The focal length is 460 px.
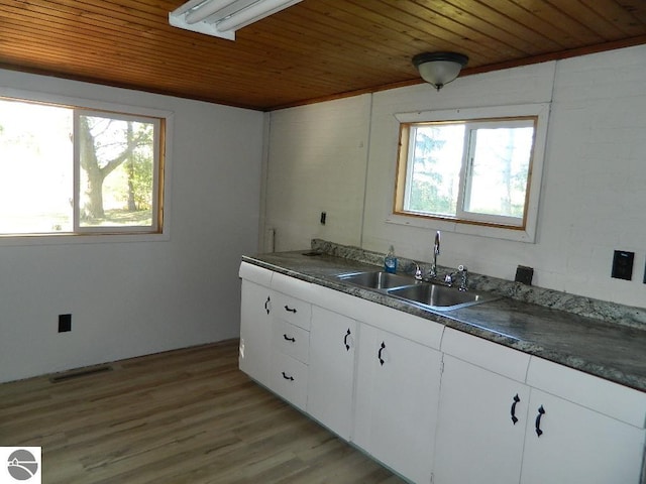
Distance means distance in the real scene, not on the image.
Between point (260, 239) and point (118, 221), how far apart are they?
131 cm

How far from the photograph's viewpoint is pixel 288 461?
253cm

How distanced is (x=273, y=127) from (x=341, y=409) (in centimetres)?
268

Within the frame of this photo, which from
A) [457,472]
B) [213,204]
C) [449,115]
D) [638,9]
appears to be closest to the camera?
[638,9]

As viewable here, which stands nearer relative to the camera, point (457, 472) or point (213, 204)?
point (457, 472)

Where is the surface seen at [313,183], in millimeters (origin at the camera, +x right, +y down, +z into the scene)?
(-80, -493, 3879)

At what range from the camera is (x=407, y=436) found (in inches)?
89.8

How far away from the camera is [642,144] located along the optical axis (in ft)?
6.73

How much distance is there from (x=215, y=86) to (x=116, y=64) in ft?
2.38

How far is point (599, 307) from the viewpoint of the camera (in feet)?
7.13

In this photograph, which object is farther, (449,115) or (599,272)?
(449,115)

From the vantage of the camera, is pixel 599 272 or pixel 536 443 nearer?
pixel 536 443

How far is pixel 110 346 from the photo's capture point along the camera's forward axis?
3.73m

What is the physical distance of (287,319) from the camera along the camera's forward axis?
9.89 ft

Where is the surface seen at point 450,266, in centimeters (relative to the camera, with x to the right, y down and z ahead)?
(78, 15, 284)

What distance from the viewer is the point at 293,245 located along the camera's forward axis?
413 centimetres

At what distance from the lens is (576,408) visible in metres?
1.66

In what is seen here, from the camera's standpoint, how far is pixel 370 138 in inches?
131

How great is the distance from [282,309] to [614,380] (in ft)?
6.38

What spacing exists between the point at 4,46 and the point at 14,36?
289 millimetres

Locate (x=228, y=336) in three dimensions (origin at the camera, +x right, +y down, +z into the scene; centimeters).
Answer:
(-90, 90, 441)

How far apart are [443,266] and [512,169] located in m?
0.69

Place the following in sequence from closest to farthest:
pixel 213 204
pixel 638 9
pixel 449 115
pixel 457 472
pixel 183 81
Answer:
pixel 638 9, pixel 457 472, pixel 449 115, pixel 183 81, pixel 213 204
